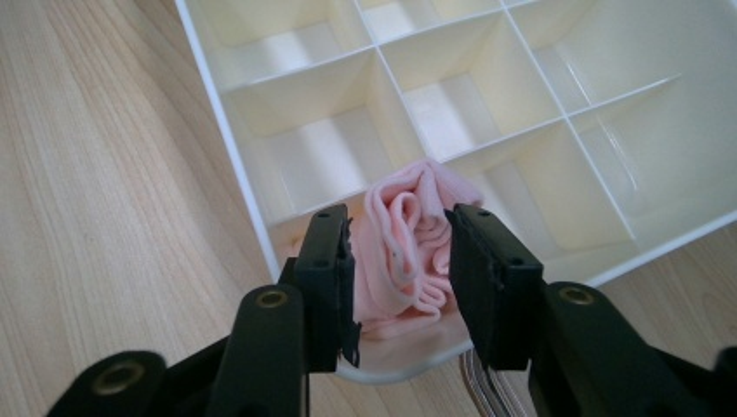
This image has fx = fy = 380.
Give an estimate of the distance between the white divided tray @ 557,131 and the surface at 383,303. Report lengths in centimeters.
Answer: 10.7
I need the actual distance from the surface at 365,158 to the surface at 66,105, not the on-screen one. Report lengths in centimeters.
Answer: 15.6
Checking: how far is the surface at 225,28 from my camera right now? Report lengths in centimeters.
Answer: 19.2
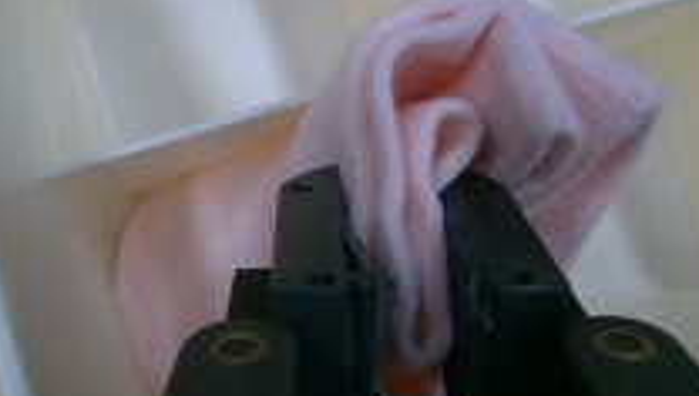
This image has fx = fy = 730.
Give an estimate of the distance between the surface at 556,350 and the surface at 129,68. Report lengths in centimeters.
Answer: 11.1
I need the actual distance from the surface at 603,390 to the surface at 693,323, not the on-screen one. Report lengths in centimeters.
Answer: 9.8
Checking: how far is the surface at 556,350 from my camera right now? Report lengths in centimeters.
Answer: 7.3
